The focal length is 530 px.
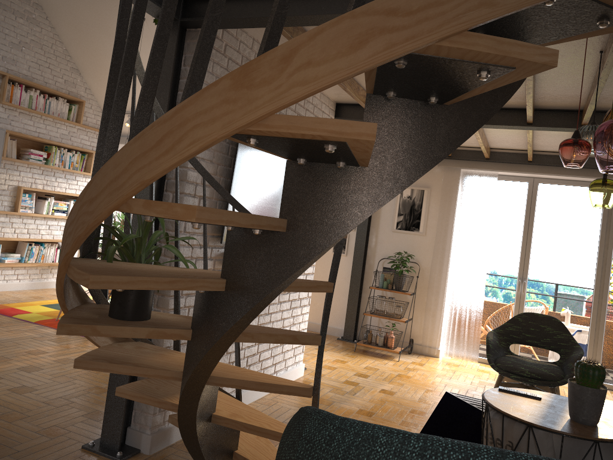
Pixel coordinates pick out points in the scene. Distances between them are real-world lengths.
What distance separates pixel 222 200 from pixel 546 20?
2221 mm

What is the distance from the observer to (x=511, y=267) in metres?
6.25

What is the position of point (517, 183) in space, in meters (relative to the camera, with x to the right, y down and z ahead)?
(2.51, -0.28, 6.31)

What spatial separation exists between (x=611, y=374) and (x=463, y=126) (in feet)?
17.7

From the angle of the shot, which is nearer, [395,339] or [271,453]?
[271,453]

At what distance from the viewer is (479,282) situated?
615 cm

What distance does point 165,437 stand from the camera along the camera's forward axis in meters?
2.96

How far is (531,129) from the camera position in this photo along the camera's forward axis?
14.1 feet

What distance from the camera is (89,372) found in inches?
161

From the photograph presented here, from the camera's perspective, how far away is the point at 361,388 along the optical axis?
4607mm

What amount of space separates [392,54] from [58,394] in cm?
342

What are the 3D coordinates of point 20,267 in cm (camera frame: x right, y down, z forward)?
(-383, 80, 709)

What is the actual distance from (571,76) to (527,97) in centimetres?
29

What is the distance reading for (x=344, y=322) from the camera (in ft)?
22.1

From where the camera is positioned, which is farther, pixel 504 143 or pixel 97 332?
pixel 504 143

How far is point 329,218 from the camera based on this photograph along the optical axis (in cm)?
163

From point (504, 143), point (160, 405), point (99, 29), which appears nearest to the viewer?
point (160, 405)

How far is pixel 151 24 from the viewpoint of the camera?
6550mm

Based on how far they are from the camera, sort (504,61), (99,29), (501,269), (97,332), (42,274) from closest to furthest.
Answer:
(504,61) < (97,332) < (501,269) < (99,29) < (42,274)

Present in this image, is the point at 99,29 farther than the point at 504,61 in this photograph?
Yes

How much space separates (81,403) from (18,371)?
0.81 metres

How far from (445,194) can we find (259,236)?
16.3ft

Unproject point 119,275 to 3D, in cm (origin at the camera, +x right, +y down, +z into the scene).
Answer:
(-55, 20, 156)
